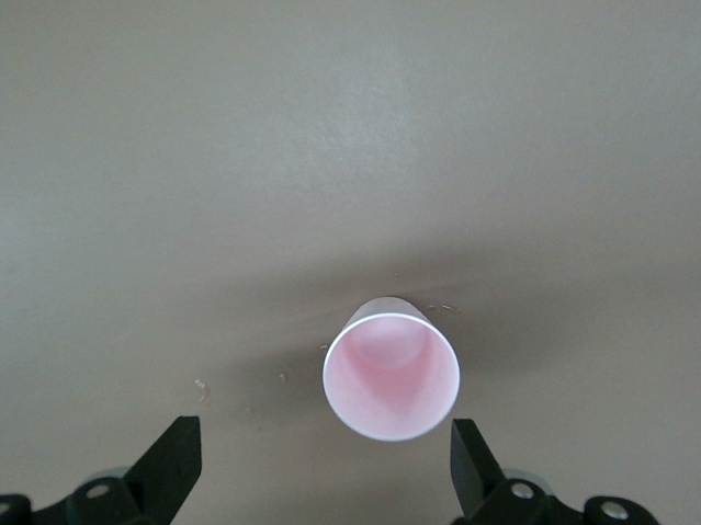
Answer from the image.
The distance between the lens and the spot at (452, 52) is 28.8 cm.
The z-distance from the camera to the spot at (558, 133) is 29.4 cm.
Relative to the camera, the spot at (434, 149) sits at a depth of 29.9 cm.
